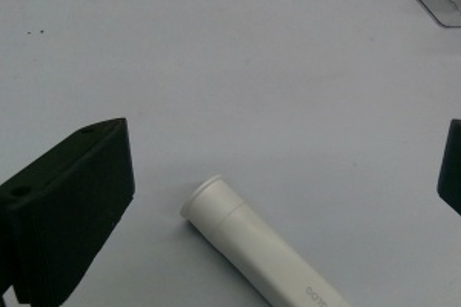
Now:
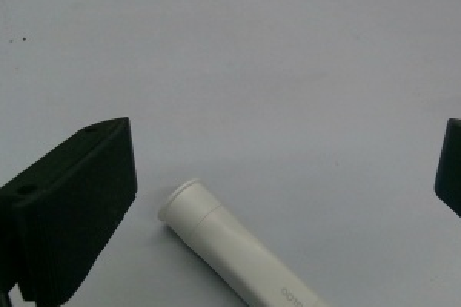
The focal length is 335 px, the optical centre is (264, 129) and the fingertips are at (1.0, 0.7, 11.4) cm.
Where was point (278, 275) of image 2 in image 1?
[302, 275]
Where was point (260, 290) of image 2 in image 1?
[285, 289]
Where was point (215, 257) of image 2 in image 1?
[239, 254]
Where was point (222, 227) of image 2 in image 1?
[246, 225]
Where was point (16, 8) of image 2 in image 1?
[33, 0]
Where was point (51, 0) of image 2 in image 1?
out of view
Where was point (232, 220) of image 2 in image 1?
[256, 217]
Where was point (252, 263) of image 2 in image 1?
[277, 261]
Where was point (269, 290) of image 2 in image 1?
[294, 289]
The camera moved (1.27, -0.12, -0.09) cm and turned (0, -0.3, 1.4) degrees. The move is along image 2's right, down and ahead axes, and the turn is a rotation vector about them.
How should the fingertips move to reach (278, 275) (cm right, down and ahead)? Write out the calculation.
Match in image 1: (302, 275)
Lens distortion: small
With the camera's turn undone = (302, 275) rotated by (0, 0.3, -1.4) degrees = (307, 274)
Disparity in x = 307 - 278 = 29 px
Pixels from centre = 307 - 264 = 43 px
Depth = (focal length * move right - pixels from centre * move ahead) / disparity = (335 * 1.27 - 43 * (-0.09)) / 29 = (425.45 - (-3.87)) / 29 = 429.32 / 29 = 14.8 cm
Right of the camera = (x - centre x) * depth / focal length = (278 - 264) * 14.8 / 335 = 0.6 cm
Down from the camera = (y - centre y) * depth / focal length = (275 - 129) * 14.8 / 335 = 6.5 cm
From the fingertips = (right, down, depth) - fingertips = (0.6, 6.5, 14.8) - (1.0, 0.7, 11.4) = (-0.4, 5.8, 3.4) cm
Is that point where the fingertips would close? no
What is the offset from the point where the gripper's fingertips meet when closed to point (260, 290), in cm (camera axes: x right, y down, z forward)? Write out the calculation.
Match in image 1: (285, 289)
Lens distortion: small
With the camera's turn undone = (285, 289) rotated by (0, 0.3, -1.4) degrees = (291, 288)
Disparity in x = 291 - 260 = 31 px
Pixels from centre = 291 - 264 = 27 px
Depth = (focal length * move right - pixels from centre * move ahead) / disparity = (335 * 1.27 - 27 * (-0.09)) / 31 = (425.45 - (-2.43)) / 31 = 427.88 / 31 = 13.8 cm
Right of the camera = (x - centre x) * depth / focal length = (260 - 264) * 13.8 / 335 = -0.2 cm
Down from the camera = (y - centre y) * depth / focal length = (290 - 129) * 13.8 / 335 = 6.6 cm
From the fingertips = (right, down, depth) - fingertips = (-0.2, 6.6, 13.8) - (1.0, 0.7, 11.4) = (-1.2, 5.9, 2.4) cm
Is that point where the fingertips would close? no
